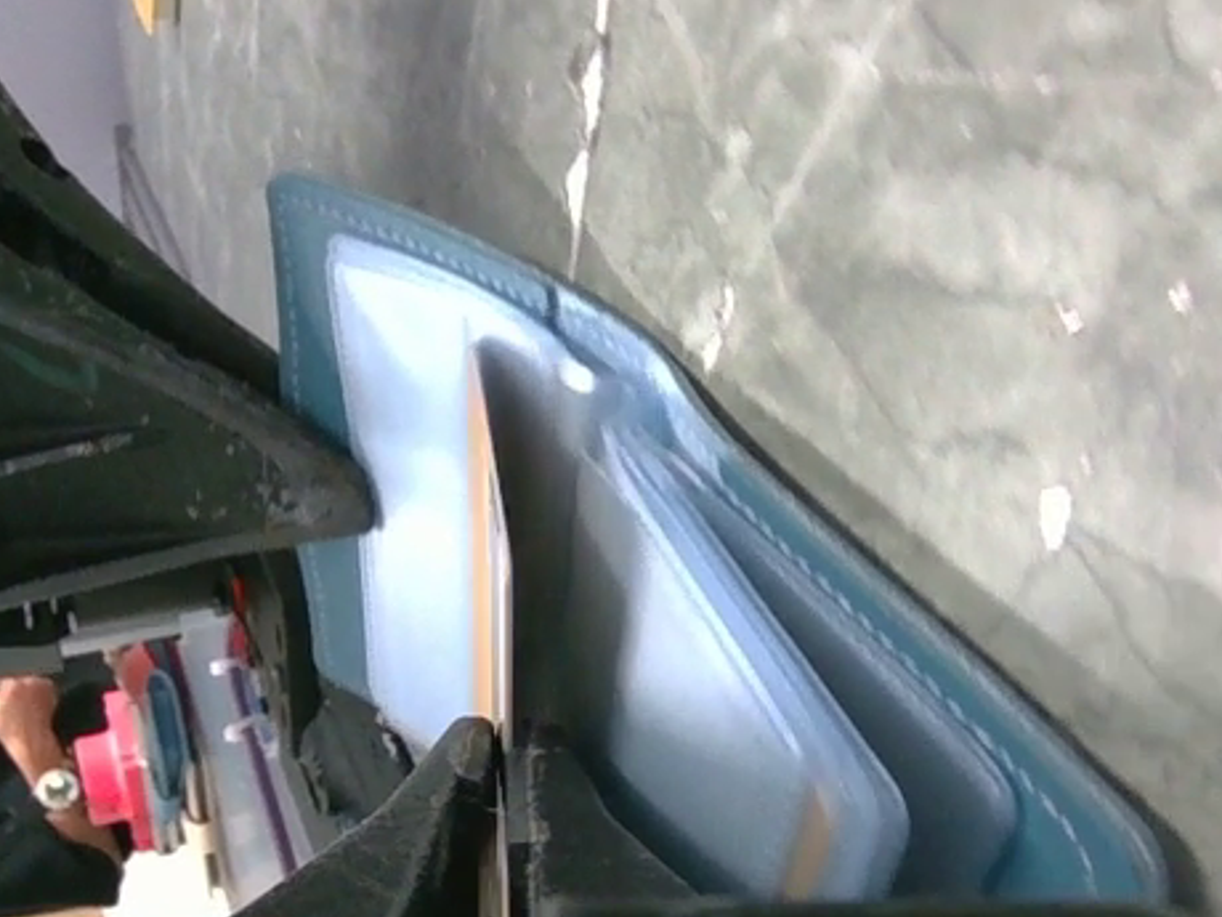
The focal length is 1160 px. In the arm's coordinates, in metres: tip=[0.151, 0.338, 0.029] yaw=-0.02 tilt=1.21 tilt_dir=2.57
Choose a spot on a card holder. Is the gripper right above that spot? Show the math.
Card holder: pixel (753, 790)
Where the gripper would land: (639, 718)
Gap right in the image: about 0.041 m
Gap up in the image: about 0.013 m, after correcting for the viewing angle (in raw pixels, the point is below the landing spot)
Image right, in the arm's axes = (cos(yaw), sin(yaw)) = (cos(-0.02), sin(-0.02)) = (1.000, -0.020)
Image up, in the arm's axes = (-sin(yaw), cos(yaw)) = (0.020, 1.000)
Move = gap right * image right + gap up * image up = 0.041 * (1.000, -0.020) + 0.013 * (0.020, 1.000) = (0.041, 0.012) m
New position = tip + move = (0.151, 0.338) + (0.041, 0.012) = (0.192, 0.350) m
Length of the move = sqrt(0.041^2 + 0.012^2) = 0.043 m
Lined up (within 0.02 m)? 0.043 >= 0.02, so no
